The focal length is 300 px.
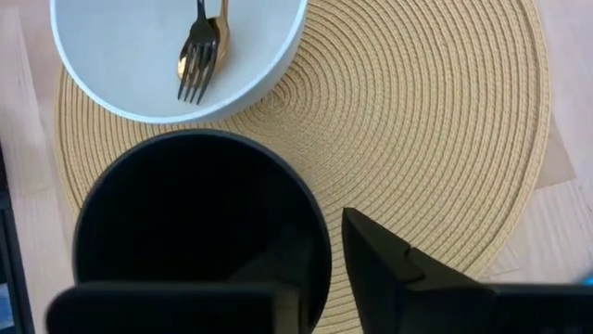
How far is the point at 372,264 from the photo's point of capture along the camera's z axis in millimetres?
73

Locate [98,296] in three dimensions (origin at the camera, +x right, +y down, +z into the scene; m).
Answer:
(-0.023, 0.015, 0.035)

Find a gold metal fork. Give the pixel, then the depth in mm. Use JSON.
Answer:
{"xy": [195, 61], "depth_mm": 212}

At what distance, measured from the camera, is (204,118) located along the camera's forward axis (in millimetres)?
154

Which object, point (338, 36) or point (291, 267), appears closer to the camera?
point (291, 267)

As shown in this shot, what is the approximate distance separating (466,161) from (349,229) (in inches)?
5.64

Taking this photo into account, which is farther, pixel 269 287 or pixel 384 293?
pixel 384 293

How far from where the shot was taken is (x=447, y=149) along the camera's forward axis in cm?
19.9

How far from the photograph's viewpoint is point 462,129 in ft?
0.651

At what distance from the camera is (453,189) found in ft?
0.644

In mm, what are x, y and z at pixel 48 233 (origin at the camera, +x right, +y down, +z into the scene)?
(-206, 53, 245)

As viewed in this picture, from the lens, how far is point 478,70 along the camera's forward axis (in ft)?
0.650

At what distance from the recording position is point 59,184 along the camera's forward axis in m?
0.246

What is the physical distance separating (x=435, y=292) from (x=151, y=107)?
185mm

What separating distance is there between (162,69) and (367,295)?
21.1 centimetres

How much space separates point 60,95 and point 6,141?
0.217 ft

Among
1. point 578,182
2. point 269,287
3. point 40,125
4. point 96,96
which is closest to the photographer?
point 269,287

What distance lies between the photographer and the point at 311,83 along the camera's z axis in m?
0.216
